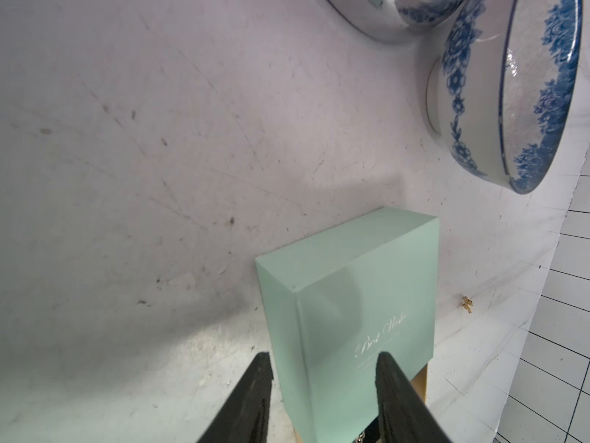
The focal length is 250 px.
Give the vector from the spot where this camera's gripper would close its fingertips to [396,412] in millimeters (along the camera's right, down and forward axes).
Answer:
(22, 1, -26)

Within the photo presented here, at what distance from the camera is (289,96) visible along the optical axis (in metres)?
0.104

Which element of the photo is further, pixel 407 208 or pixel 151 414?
pixel 407 208

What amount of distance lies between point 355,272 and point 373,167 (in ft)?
0.221

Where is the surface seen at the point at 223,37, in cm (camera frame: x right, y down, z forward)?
(-2.5, -6.0, 8.8)

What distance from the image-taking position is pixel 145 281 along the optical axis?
92 mm

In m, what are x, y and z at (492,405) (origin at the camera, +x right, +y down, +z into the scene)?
(0.386, 0.336, 0.457)

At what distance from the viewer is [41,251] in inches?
2.98

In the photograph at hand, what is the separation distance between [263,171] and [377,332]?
0.280ft

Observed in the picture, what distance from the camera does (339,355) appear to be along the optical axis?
0.101m

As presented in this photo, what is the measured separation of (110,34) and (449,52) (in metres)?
0.139

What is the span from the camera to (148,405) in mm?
101

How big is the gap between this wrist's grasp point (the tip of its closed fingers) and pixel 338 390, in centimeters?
2.4

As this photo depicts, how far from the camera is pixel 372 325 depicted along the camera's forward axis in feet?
0.360

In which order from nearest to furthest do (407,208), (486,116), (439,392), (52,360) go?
(52,360), (486,116), (407,208), (439,392)

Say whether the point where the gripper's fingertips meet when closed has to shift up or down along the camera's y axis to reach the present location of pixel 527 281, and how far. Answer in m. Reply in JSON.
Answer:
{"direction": "down", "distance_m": 0.053}

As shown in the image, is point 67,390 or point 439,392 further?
point 439,392

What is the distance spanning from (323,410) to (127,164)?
0.371 ft

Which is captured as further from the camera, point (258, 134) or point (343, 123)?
point (343, 123)

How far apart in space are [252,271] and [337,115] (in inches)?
3.16

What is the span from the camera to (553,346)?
0.494 m

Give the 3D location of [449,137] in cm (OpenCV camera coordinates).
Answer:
(8.6, -4.4, 13.1)

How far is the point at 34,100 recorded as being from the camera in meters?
0.069

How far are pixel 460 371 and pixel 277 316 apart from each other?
1.059 ft

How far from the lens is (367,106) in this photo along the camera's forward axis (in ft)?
0.422

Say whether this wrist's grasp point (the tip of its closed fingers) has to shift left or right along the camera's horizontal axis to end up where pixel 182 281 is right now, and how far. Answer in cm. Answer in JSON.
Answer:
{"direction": "left", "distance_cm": 5.0}

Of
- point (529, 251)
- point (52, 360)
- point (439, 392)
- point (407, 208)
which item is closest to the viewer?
point (52, 360)
